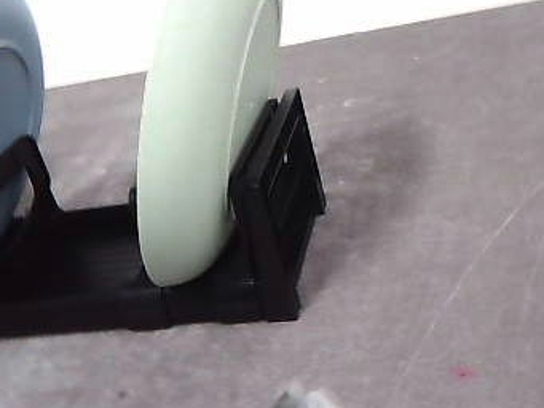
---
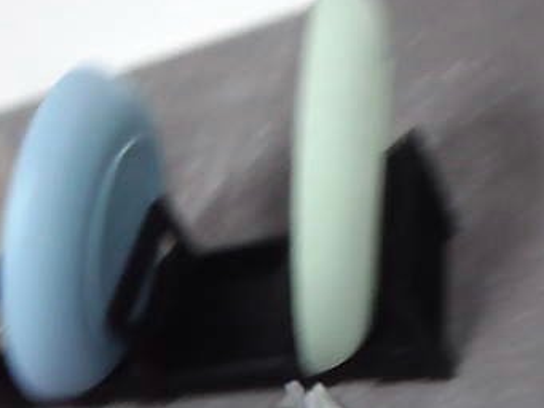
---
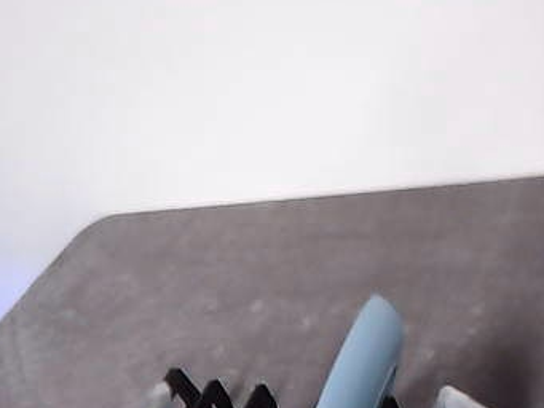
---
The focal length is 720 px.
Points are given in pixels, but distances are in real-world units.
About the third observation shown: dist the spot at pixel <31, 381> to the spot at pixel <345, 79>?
51.4 cm
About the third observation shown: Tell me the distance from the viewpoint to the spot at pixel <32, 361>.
89.8 cm
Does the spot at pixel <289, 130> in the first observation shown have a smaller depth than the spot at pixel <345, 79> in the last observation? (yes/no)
yes
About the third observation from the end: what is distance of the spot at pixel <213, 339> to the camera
36.1 cm
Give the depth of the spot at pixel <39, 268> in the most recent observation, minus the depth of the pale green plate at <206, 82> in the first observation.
103.4 cm
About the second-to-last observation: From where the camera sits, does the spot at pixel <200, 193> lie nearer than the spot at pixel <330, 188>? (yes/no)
no
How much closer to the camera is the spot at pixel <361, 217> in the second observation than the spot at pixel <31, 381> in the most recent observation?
57.2 cm
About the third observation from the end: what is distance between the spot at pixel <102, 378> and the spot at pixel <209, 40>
17.3 cm
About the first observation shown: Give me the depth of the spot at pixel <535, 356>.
29.4 cm
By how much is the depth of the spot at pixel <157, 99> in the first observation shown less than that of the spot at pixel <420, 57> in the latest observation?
48.1 cm
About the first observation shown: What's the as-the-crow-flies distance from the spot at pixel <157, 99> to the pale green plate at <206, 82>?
2.2 cm
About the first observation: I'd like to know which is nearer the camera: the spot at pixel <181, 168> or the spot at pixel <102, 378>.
the spot at pixel <181, 168>
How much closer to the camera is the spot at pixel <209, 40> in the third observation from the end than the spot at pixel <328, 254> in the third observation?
53.4 cm
